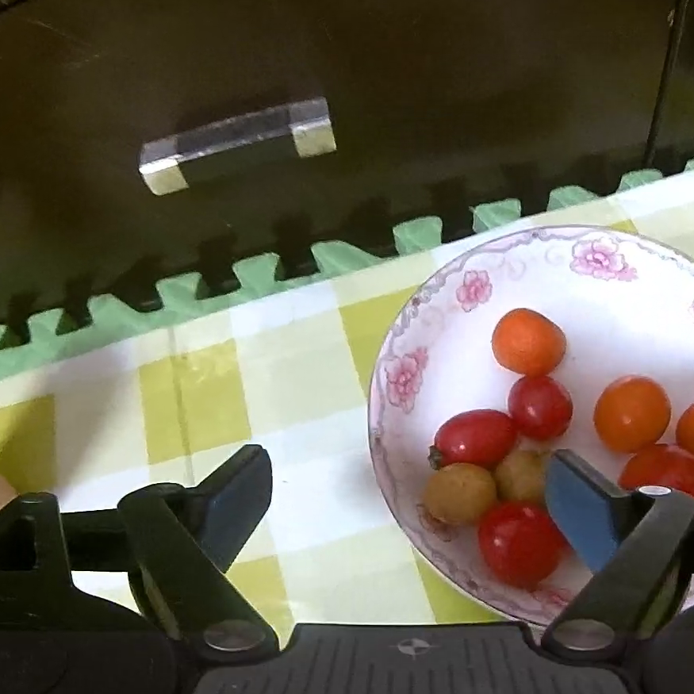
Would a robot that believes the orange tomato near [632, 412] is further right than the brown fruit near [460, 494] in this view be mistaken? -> no
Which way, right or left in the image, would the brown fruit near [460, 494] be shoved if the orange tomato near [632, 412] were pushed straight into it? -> left
